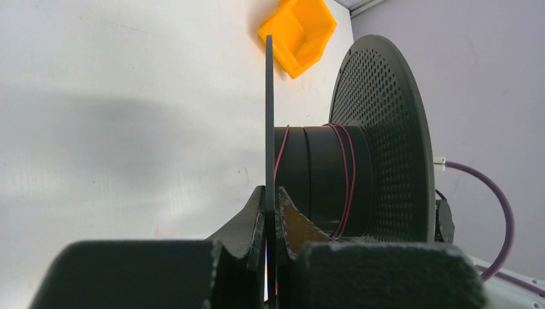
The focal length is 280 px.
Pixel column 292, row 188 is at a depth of 0.164 metres.
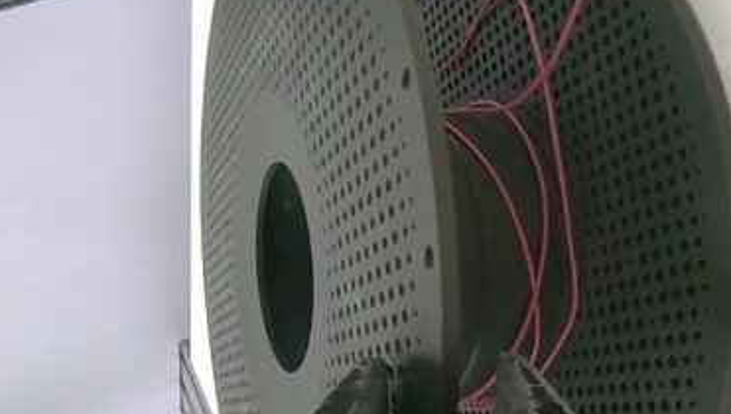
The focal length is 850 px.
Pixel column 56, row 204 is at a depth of 0.747 metres.
